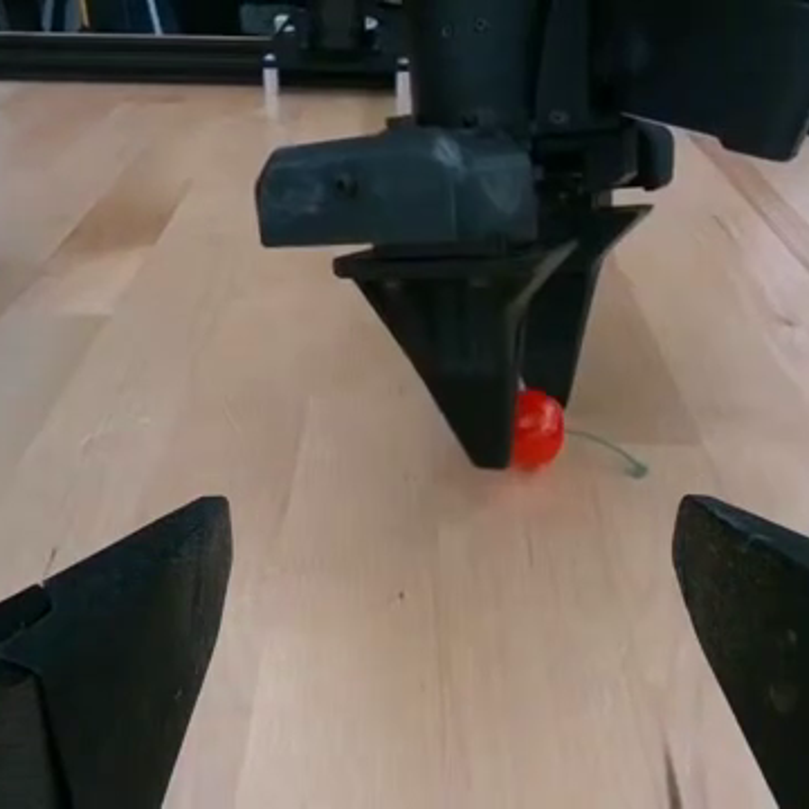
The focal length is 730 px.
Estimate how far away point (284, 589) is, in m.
0.20
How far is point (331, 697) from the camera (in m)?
0.18
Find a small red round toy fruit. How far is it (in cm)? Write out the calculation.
Pixel: (538, 439)
Edge pixels: (538, 392), (538, 466)
Size in pixels = 466 - 392 = 74 px
Real size: about 2.4 cm
Depth = focal length * real size / size in pixels = 730 * 2.4 / 74 = 23.7 cm
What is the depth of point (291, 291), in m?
0.34
